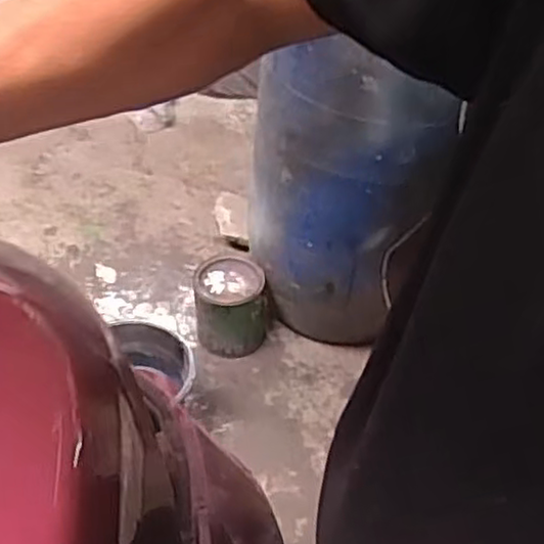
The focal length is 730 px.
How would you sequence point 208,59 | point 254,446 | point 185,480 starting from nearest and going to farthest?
point 208,59 < point 185,480 < point 254,446

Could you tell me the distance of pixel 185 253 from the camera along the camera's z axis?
1927 millimetres

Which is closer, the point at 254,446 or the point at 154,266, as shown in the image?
the point at 254,446

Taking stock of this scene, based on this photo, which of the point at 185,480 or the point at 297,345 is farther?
the point at 297,345

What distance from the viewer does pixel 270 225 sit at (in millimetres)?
1489

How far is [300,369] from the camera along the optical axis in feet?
5.449

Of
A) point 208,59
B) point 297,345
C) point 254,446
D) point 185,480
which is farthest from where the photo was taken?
point 297,345

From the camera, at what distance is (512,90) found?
0.264 m

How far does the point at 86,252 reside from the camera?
6.310ft

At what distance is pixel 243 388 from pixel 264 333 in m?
0.132

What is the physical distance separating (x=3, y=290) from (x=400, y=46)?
24.0 centimetres

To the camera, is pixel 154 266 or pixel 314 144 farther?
pixel 154 266

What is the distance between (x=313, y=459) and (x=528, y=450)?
1292 millimetres

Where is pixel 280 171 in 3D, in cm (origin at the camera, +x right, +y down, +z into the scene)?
(1.5, -18.7, 138.4)

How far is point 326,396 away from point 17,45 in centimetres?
132.5

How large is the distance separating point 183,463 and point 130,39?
15.90 inches

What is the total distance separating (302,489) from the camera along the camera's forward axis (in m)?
1.476

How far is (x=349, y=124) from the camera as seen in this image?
4.061ft

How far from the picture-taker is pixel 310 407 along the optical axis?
1.593 meters

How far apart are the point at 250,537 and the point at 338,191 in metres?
0.765

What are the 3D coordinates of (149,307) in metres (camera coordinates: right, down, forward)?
(-0.303, 0.088, 1.788)

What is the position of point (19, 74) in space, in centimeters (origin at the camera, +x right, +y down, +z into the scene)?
(-12.4, -9.7, 36.2)

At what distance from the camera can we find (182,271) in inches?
73.98
